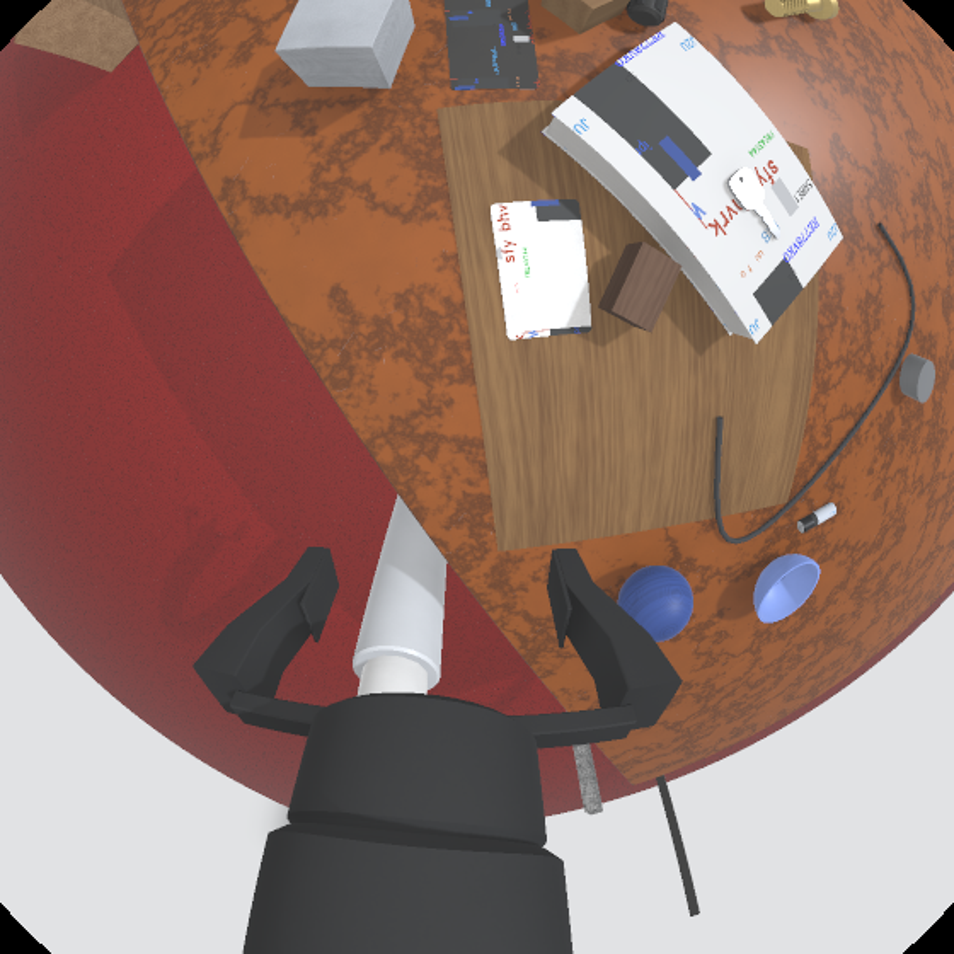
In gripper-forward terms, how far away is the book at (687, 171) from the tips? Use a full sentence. Depth-wise, along the approach, the book at (687, 171) lies in front of the fingers by 103 mm.
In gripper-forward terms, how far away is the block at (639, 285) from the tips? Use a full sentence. Depth-wise, along the approach, the block at (639, 285) lies in front of the fingers by 109 mm.
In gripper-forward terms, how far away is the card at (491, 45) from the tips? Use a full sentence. Depth-wise, along the approach, the card at (491, 45) lies in front of the fingers by 132 mm.
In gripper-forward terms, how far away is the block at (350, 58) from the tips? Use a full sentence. Depth-wise, along the approach, the block at (350, 58) lies in front of the fingers by 91 mm.
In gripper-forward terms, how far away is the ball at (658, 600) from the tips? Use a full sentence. Depth-wise, along the approach, the ball at (658, 600) lies in front of the fingers by 88 mm.
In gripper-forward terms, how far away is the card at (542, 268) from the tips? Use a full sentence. Depth-wise, along the approach, the card at (542, 268) lies in front of the fingers by 134 mm.
